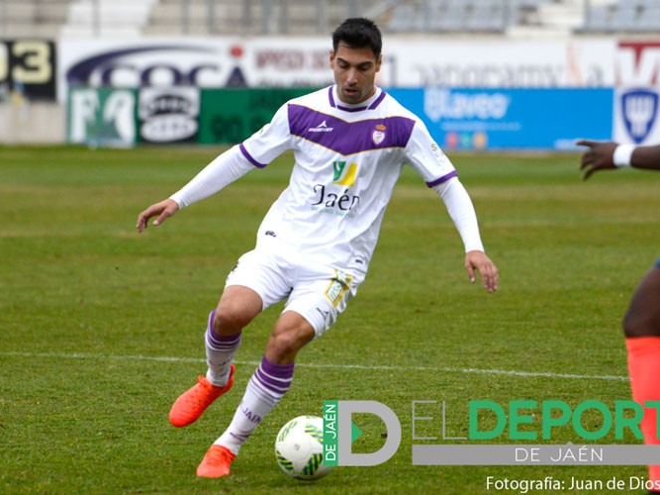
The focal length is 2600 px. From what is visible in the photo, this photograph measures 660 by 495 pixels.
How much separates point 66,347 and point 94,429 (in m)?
5.19

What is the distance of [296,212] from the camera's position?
40.3 feet

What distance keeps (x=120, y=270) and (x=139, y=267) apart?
1.82 feet

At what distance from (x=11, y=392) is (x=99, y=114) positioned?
62226 millimetres

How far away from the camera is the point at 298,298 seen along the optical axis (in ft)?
38.8

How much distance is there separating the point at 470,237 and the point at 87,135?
2637 inches

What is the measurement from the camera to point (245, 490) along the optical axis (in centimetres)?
1097

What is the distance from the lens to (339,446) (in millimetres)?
11805

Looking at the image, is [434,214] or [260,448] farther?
[434,214]

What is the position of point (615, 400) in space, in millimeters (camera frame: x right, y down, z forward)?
(1580, 844, 14338)

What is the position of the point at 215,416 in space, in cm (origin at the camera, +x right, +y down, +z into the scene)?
(-62, 92, 1410)

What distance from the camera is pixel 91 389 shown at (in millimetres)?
15514

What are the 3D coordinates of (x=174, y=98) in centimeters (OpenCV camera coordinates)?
(-448, -429, 7489)

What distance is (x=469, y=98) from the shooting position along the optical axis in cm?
7036

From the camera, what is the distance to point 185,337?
1955cm

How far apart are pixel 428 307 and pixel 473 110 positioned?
48396 millimetres

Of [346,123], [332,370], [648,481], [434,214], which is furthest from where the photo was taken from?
[434,214]

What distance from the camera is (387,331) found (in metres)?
20.1

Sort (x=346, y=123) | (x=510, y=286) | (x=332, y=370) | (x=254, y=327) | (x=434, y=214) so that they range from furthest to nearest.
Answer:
1. (x=434, y=214)
2. (x=510, y=286)
3. (x=254, y=327)
4. (x=332, y=370)
5. (x=346, y=123)

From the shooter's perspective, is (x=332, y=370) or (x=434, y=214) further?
(x=434, y=214)

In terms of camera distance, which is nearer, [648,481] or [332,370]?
[648,481]

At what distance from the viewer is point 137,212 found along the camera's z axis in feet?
130

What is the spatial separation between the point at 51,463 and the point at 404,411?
8.86 ft
